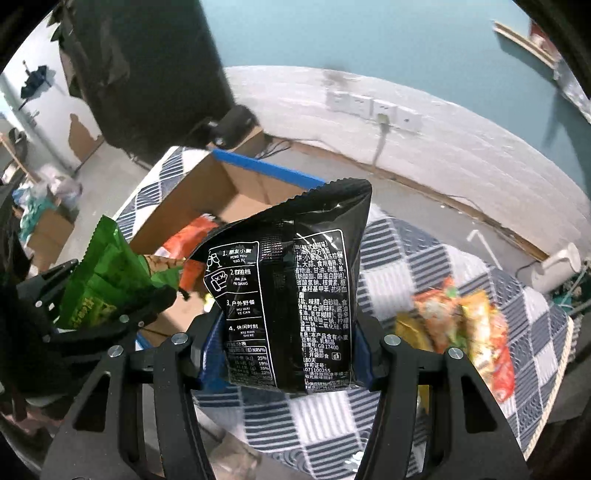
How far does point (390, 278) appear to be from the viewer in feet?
1.002

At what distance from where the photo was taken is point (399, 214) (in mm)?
781

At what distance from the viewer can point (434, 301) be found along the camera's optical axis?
0.237m

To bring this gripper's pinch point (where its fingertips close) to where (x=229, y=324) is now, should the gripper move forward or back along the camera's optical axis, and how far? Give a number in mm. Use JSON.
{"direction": "back", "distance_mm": 38}

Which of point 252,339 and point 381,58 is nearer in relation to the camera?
point 252,339

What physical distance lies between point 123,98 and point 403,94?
3.116 ft

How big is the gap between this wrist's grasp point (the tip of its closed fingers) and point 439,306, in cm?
22.4

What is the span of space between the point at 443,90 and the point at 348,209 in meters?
0.693

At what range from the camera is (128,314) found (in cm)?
11.7

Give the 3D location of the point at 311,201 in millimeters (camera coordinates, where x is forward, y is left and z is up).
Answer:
(90, -10, 15)

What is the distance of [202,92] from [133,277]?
38.99 inches

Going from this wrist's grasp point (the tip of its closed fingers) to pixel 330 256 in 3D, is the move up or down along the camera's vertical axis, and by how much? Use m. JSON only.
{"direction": "up", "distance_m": 0.030}

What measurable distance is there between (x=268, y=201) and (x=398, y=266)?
248 millimetres

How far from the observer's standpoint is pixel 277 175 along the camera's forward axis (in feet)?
1.069

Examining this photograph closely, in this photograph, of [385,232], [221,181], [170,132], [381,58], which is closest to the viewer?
[385,232]

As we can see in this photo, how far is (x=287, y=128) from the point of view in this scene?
0.959m

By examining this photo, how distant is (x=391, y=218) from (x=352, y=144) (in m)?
0.617

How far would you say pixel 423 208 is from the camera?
0.767 meters

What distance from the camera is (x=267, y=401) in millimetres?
248

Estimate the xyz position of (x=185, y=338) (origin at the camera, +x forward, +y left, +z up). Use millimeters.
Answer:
(75, 38, -38)

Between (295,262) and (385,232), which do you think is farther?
(385,232)

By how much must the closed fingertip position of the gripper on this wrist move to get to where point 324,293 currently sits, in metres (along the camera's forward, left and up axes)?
(-0.043, -0.014, 0.015)

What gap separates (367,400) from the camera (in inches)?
9.31

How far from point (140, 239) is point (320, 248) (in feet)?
1.077

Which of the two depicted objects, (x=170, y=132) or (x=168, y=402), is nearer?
(x=168, y=402)

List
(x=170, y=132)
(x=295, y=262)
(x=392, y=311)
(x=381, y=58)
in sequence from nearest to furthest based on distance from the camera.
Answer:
(x=295, y=262) → (x=392, y=311) → (x=381, y=58) → (x=170, y=132)

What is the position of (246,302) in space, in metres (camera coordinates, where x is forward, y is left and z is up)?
(0.090, 0.016, -0.026)
